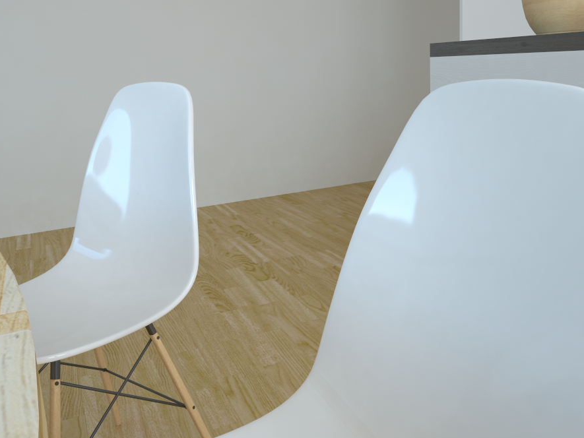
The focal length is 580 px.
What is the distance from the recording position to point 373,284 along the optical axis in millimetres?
710

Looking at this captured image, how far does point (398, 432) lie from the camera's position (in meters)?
0.66

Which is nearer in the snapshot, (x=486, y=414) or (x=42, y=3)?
(x=486, y=414)

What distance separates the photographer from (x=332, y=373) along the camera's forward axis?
765 millimetres

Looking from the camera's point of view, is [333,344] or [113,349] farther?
[113,349]

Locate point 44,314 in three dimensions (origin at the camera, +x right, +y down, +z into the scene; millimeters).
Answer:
(-512, 197, 1210)

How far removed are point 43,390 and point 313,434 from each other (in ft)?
4.33

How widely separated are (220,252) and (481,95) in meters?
2.44

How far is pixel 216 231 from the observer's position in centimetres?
332

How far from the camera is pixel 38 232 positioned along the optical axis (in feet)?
11.5

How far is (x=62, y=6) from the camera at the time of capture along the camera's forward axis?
3274mm

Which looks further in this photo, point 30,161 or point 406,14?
point 406,14

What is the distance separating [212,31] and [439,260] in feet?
10.9

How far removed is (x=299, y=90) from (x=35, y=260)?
2.01m

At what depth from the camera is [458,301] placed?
61cm

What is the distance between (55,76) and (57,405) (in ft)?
9.01

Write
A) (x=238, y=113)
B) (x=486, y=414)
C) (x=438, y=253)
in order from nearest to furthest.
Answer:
(x=486, y=414) → (x=438, y=253) → (x=238, y=113)

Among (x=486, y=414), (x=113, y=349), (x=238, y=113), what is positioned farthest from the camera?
(x=238, y=113)

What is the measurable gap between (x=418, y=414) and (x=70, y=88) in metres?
3.26

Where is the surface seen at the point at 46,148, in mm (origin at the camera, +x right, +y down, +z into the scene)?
(-1459, -421, 3418)

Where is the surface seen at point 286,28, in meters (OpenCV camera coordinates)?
(-0.04, -1.28, 3.84)

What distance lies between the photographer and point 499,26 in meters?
2.88

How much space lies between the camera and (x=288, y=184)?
411 cm
